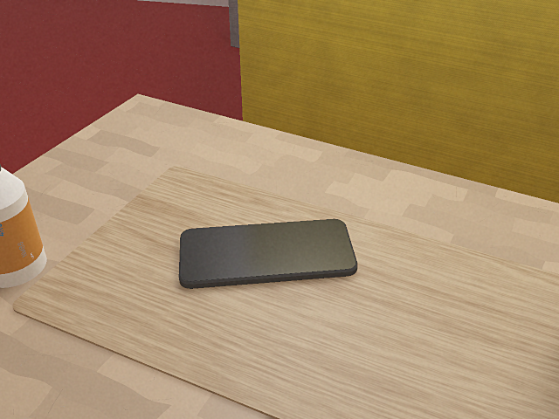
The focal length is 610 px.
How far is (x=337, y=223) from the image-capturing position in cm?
56.5

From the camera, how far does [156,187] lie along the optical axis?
62.6 cm

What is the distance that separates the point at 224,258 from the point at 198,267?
2.3 centimetres

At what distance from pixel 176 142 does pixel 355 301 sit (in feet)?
1.015

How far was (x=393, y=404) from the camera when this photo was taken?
418 millimetres

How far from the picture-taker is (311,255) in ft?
1.737

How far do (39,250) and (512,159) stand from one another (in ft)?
2.215

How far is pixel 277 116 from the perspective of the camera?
1063 millimetres

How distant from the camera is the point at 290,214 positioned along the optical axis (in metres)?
0.590

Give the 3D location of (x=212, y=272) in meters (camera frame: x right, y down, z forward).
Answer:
(-0.055, 0.053, 0.513)

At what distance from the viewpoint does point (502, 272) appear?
1.715 ft

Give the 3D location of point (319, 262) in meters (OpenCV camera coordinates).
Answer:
(0.034, 0.045, 0.522)

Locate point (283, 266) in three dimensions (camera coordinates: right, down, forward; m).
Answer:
(0.003, 0.048, 0.518)

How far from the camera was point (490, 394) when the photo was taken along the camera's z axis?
16.66 inches

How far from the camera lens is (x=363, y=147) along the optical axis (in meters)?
1.014
